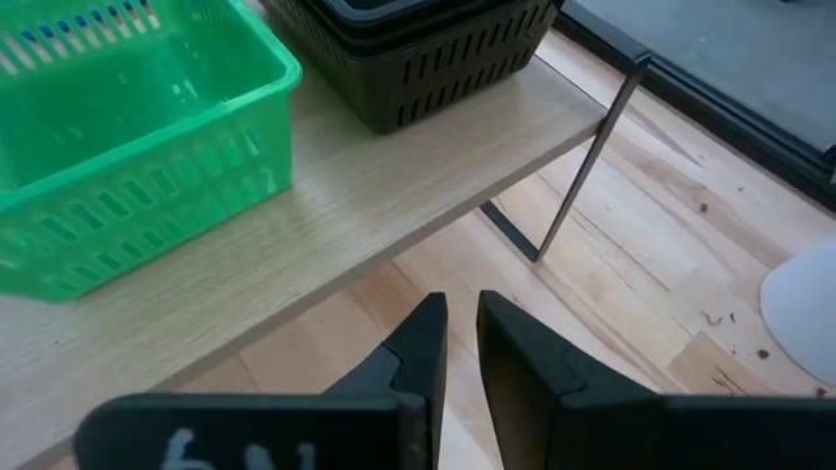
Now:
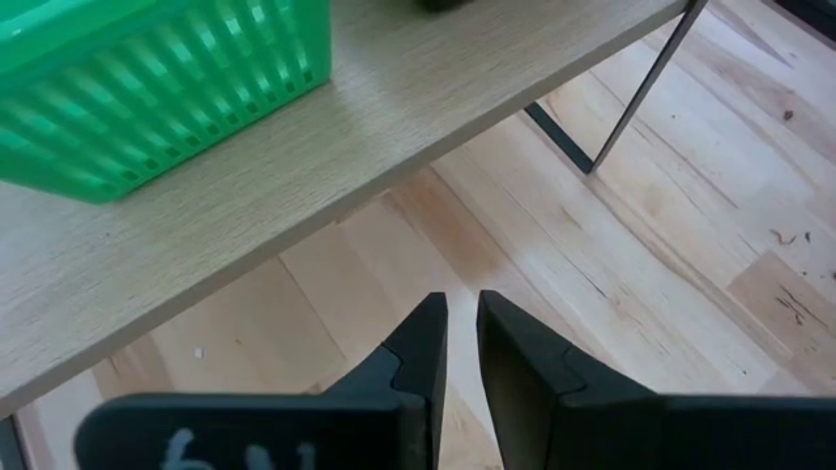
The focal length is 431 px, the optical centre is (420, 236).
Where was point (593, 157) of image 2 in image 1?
[538, 246]
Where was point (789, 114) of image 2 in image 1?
[704, 206]
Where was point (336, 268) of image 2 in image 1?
[292, 359]
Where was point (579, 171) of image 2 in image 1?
[527, 260]
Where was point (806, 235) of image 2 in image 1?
[731, 316]
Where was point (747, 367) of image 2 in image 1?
hidden
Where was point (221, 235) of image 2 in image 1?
[175, 341]
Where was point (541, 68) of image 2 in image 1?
[477, 182]
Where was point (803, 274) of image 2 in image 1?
[733, 353]
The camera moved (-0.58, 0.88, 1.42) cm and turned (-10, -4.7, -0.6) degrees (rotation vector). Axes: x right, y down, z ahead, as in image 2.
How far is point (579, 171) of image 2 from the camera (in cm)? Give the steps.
In image 1: (527, 260)
Lens distortion: small
Without the rotation = (527, 260) rotated by (10, 4.7, 0.6) degrees = (566, 185)
Shift in y = 185 - 171 = 14 px
Pixels from centre = 185 - 236 = -51 px
Depth = (focal length × move down - pixels from centre × move ahead) / shift = (431 × 0.88 - (-51) × 1.42) / 14 = (379.28 - (-72.42)) / 14 = 451.7 / 14 = 32.3 cm
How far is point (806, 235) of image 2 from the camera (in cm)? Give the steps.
In image 1: (731, 316)
Lens distortion: small
Without the rotation = (731, 316) rotated by (10, 4.7, 0.6) degrees = (781, 246)
Shift in x = 781 - 806 = -25 px
Pixels from centre = 781 - 420 = 361 px
Depth = (focal length × move right - pixels from centre × move ahead) / shift = (431 × (-0.58) - 361 × 1.42) / (-25) = (-249.98 - 512.62) / (-25) = -762.6 / (-25) = 30.5 cm
